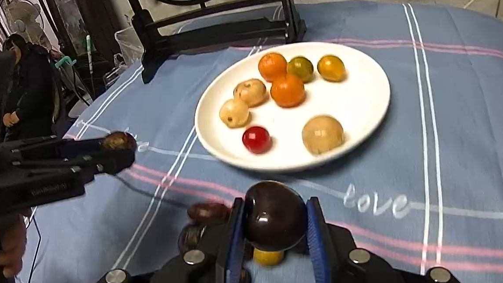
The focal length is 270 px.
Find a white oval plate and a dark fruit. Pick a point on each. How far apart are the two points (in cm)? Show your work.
White oval plate: pixel (358, 101), depth ≈ 33.1 cm
Dark fruit: pixel (275, 212), depth ≈ 11.0 cm
Gap across the image ≈ 12.8 cm
Depth gap = 33.1 − 11.0 = 22.1 cm
Total distance = √(gap across the image² + depth gap²) = √(12.8² + 22.1²) = 25.5 cm
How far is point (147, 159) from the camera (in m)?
0.362
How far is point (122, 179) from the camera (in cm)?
33.6
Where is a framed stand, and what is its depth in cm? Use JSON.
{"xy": [158, 46], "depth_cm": 57.1}
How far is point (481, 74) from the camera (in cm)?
30.1
